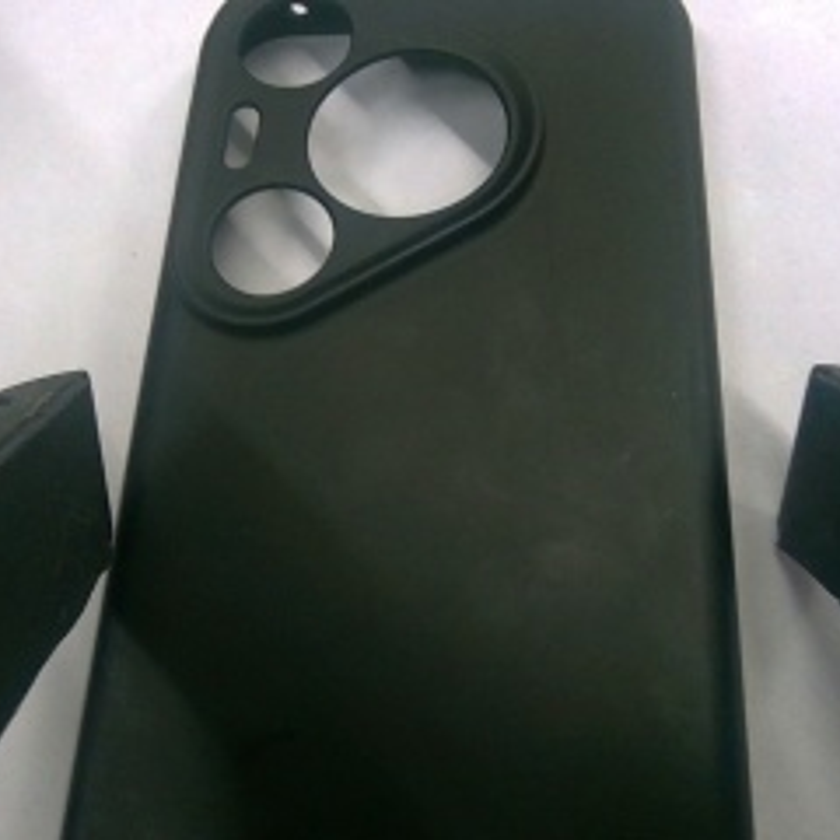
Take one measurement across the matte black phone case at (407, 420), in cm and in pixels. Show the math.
Actual span ≈ 7.4 cm
Edge pixels: (138, 420), (719, 420)
Span in pixels = 719 − 138 = 581 px
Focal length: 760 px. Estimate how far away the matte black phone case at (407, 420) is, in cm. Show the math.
Distance = focal length × actual span / span in pixels = 760 × 7.4 / 581 = 9.7 cm
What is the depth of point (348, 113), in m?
0.126
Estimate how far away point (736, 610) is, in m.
0.086
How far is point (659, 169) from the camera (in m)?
0.104
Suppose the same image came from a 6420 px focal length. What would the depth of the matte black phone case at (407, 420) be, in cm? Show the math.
Distance = focal length × actual span / span in pixels = 6420 × 7.4 / 581 = 81.8 cm
